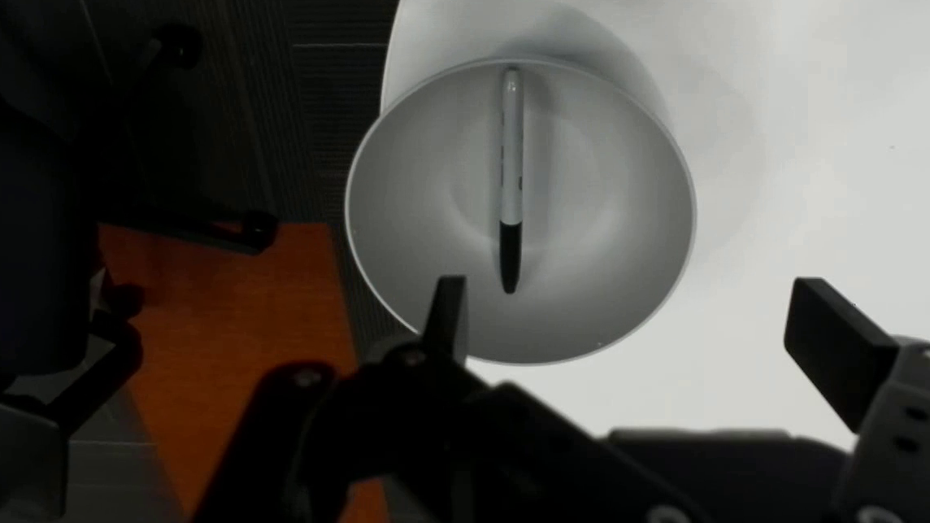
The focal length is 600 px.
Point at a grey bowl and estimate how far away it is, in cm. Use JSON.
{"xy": [623, 280], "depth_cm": 34.3}
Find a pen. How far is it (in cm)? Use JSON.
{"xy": [511, 157], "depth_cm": 31.7}
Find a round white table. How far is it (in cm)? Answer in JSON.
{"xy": [801, 125], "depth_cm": 32.6}
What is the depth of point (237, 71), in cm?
107.0
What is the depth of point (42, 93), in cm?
112.2
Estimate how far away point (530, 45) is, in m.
0.311
